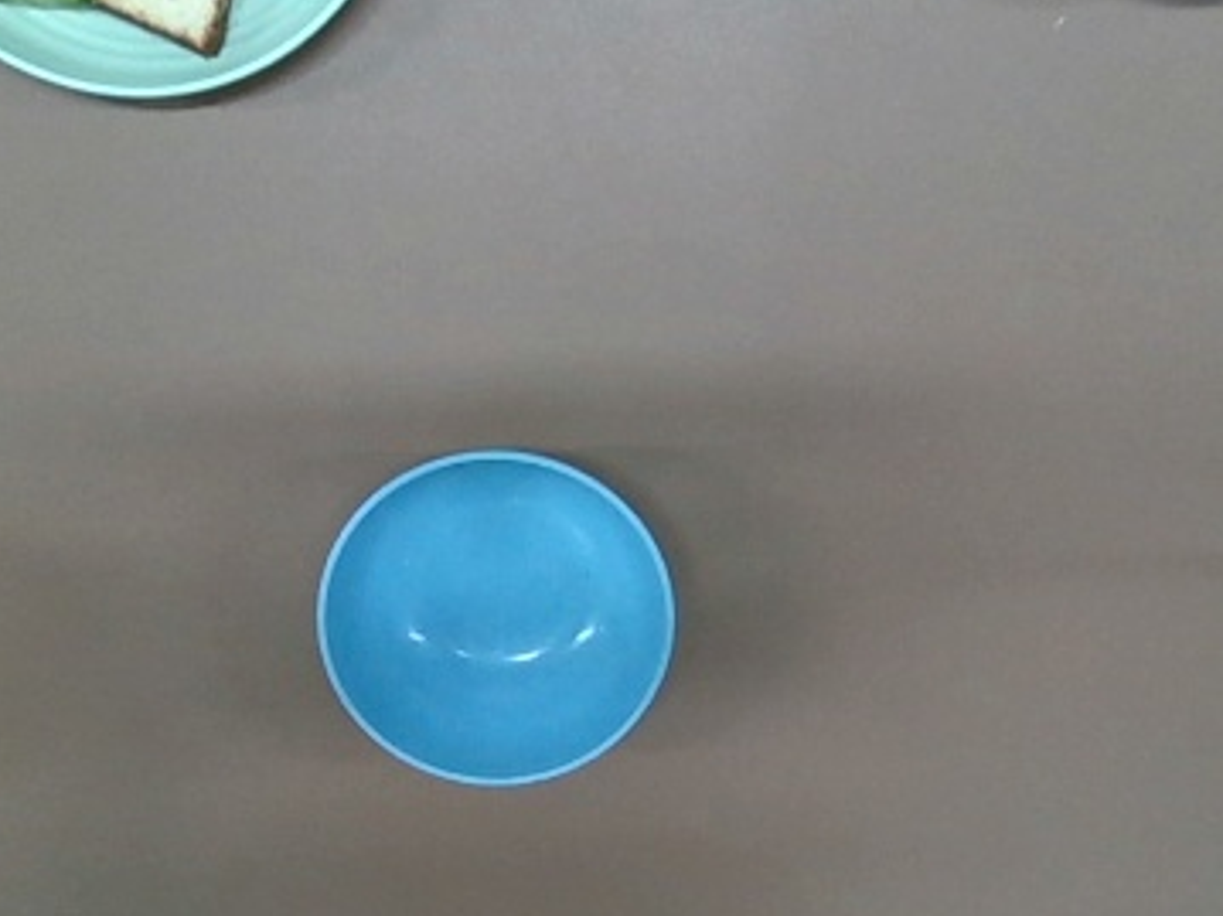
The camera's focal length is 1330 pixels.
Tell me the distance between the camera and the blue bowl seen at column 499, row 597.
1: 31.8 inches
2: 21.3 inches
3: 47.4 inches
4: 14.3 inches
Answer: 2: 21.3 inches
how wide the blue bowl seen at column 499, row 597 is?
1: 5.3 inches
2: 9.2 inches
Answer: 1: 5.3 inches
